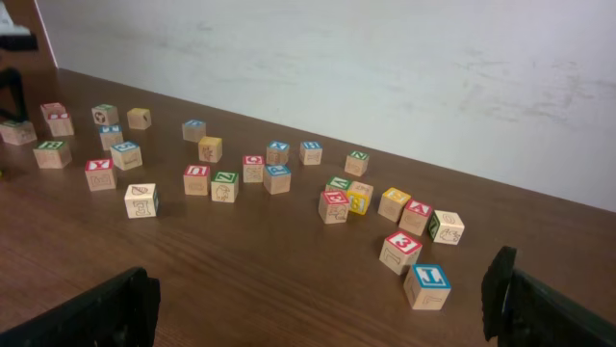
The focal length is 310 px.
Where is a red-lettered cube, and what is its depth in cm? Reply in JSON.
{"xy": [334, 202], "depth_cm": 39.1}
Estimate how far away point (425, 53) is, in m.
0.526
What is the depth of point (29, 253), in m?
0.307
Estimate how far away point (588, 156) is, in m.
0.497
